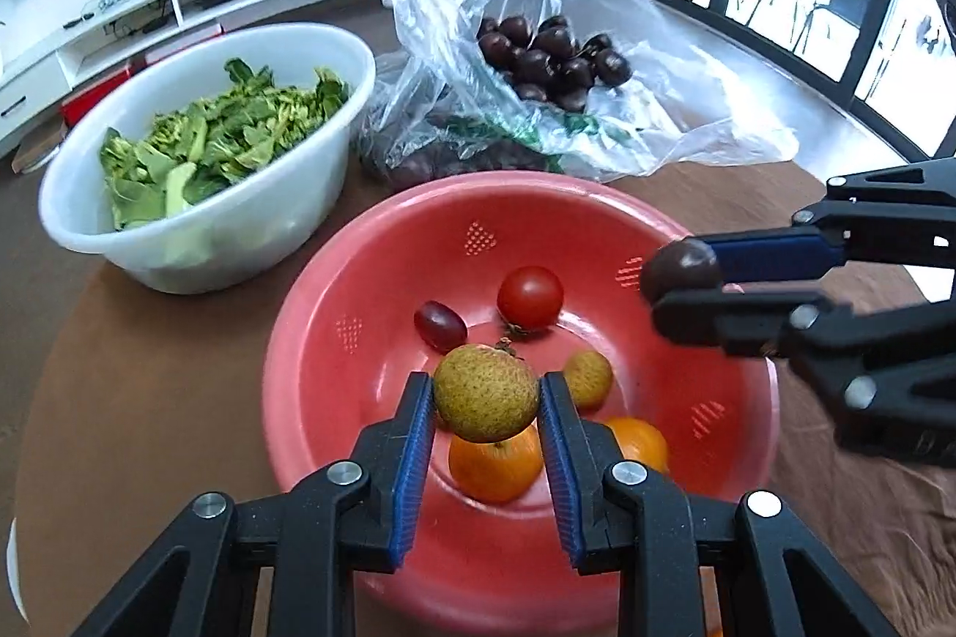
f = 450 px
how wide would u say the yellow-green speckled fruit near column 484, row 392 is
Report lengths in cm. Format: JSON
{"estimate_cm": 2.7}

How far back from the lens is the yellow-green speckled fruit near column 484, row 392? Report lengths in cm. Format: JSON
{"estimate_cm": 10.8}

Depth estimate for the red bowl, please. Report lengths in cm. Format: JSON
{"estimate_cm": 13.1}

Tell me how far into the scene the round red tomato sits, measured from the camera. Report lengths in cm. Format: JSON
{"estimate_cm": 21.1}

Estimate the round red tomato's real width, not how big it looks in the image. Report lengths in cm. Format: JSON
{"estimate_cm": 3.1}

